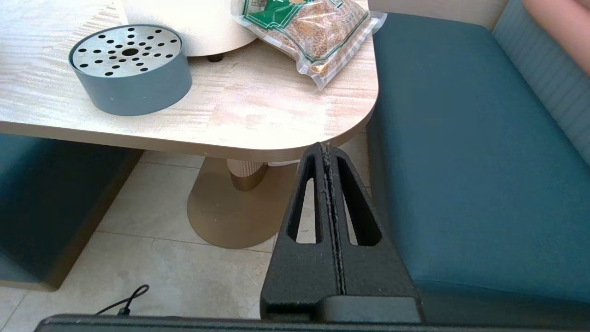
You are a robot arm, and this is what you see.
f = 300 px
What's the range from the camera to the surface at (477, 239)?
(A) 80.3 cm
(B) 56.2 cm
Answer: B
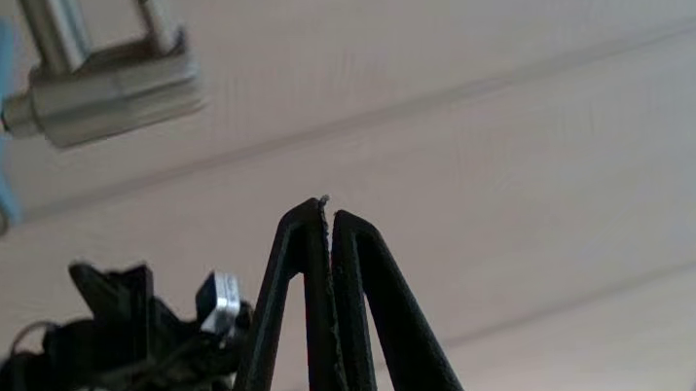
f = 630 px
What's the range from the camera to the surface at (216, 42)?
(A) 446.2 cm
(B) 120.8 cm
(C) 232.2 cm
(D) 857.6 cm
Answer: B
